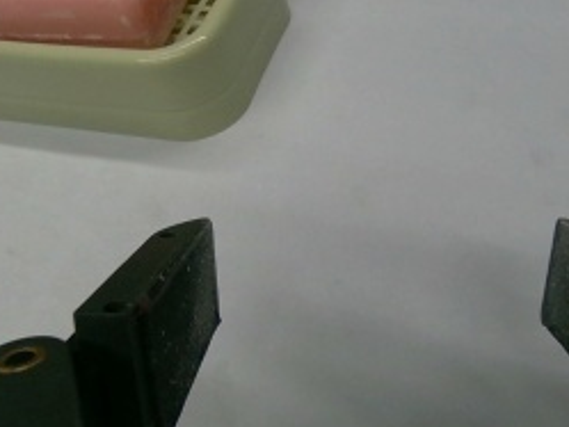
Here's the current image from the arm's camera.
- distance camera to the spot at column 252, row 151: 170 mm
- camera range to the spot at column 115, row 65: 161 mm
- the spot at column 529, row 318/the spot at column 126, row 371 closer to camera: The spot at column 126, row 371
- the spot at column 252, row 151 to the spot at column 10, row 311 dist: 87 mm
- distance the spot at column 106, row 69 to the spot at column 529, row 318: 144 mm
